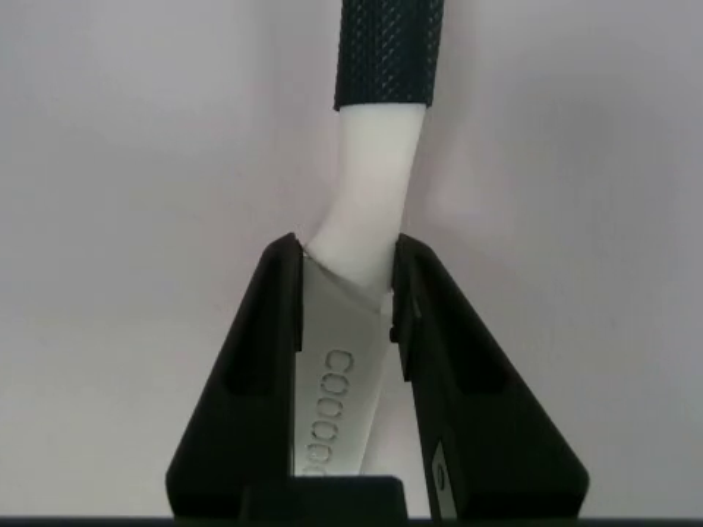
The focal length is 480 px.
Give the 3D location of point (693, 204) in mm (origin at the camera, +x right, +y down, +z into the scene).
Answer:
(92, -16, 136)

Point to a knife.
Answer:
[377,161]

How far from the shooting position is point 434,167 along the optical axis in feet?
0.44

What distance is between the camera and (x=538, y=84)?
126 mm

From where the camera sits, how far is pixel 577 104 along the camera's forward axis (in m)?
0.13

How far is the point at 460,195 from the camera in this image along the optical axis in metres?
0.14

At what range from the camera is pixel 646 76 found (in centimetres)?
12.7

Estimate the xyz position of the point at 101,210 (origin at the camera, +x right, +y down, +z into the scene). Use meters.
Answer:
(-0.069, -0.015, 0.126)

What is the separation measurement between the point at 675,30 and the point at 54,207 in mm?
168

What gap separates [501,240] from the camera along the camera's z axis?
138 mm

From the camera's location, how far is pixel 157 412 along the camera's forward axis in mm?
145

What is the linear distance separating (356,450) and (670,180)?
114 millimetres

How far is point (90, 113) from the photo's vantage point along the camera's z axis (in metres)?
0.12

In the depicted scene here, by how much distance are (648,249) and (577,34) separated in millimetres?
62

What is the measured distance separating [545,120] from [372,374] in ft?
0.27
